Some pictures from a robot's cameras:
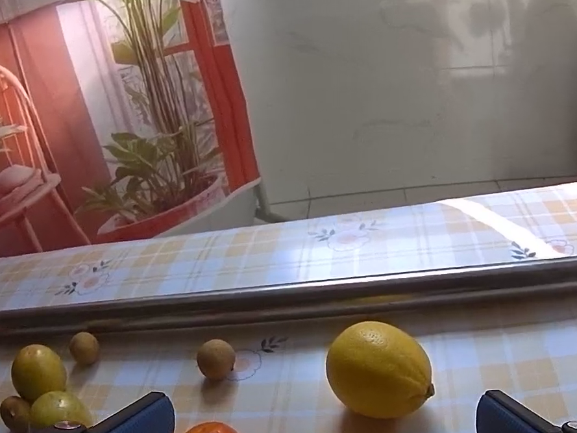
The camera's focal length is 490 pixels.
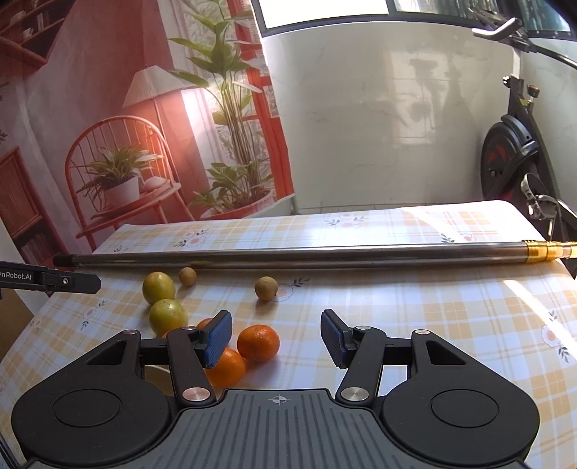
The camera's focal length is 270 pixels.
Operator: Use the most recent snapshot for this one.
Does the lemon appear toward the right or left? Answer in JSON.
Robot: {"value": "left"}
